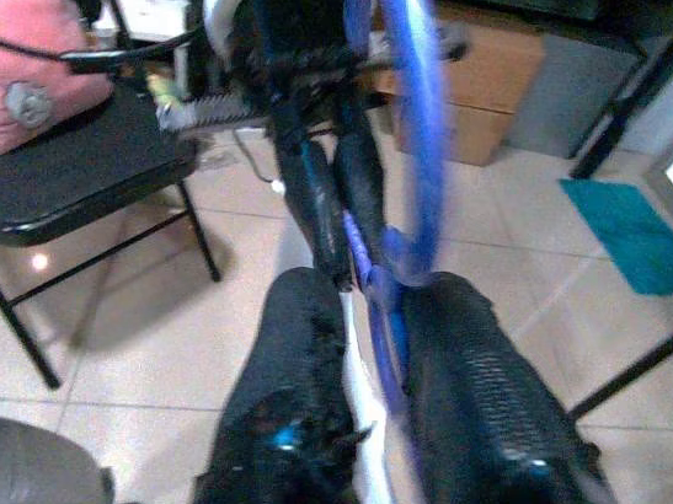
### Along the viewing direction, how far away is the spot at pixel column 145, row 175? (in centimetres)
85.9

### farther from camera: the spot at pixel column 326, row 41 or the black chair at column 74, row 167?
black chair at column 74, row 167

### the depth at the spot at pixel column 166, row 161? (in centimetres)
88.0

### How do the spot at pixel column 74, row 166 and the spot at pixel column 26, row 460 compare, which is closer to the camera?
spot at pixel column 26, row 460

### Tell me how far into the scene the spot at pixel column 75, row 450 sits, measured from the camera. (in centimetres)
52.0

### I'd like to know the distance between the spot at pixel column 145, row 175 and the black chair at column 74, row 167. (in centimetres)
11.7

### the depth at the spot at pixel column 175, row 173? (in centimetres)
89.0

